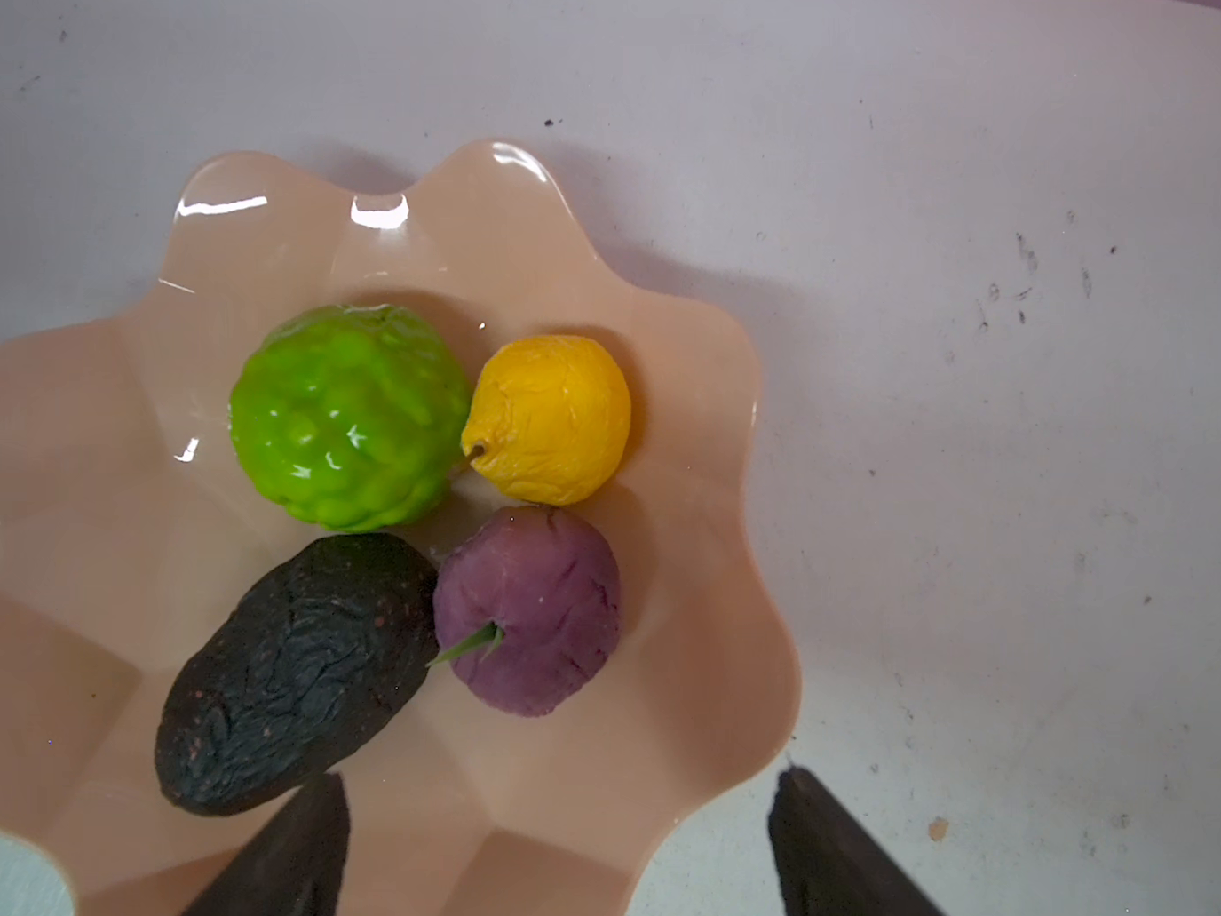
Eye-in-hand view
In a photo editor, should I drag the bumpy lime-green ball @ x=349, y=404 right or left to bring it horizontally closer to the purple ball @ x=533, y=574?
right
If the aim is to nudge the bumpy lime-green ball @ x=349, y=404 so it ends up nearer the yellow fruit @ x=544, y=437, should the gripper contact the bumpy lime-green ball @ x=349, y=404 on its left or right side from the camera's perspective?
left
